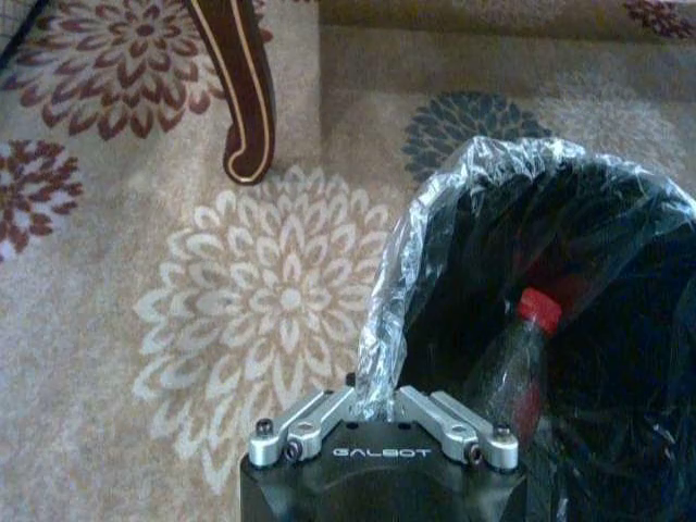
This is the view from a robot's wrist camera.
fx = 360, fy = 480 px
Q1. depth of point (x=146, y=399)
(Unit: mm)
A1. 453 millimetres

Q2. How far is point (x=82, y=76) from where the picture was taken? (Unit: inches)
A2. 28.3 inches

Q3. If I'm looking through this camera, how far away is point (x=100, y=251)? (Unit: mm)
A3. 545 millimetres

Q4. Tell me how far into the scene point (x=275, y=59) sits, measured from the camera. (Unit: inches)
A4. 31.8 inches

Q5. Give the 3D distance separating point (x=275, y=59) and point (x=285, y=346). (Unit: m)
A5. 0.541 metres

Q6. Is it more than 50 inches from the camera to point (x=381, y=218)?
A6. no

